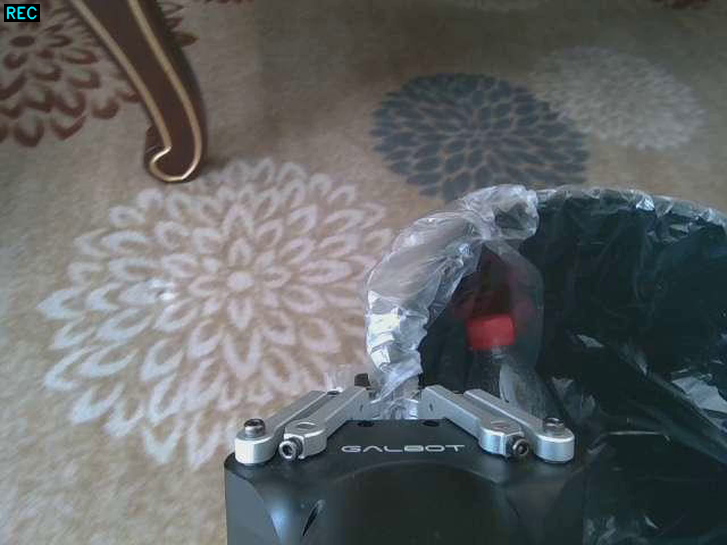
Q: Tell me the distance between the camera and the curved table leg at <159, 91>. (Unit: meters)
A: 0.539 m.
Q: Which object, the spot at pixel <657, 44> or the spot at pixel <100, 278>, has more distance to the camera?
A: The spot at pixel <657, 44>.
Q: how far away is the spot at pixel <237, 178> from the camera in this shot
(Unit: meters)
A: 0.670 m.
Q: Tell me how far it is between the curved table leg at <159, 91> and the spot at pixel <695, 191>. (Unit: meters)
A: 0.828 m.
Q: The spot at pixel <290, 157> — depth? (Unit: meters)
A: 0.705 m.
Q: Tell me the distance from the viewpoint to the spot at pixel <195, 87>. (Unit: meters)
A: 0.571 m.
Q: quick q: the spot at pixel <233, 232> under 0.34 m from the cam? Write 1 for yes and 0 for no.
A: 0
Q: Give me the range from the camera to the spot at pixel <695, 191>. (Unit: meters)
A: 0.740 m.
